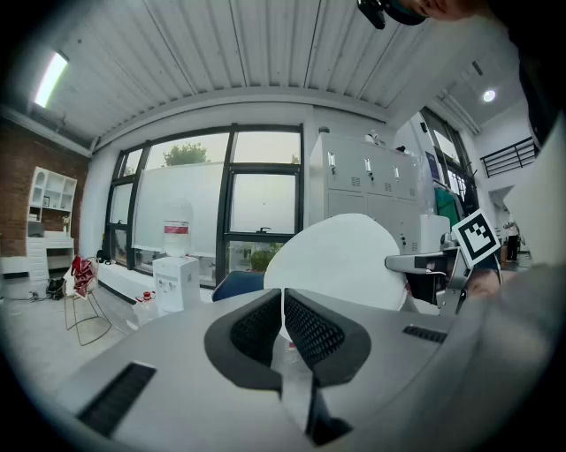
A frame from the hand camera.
does the chair @ column 235, row 284 exceed 0.4 m in distance from the camera -> Yes
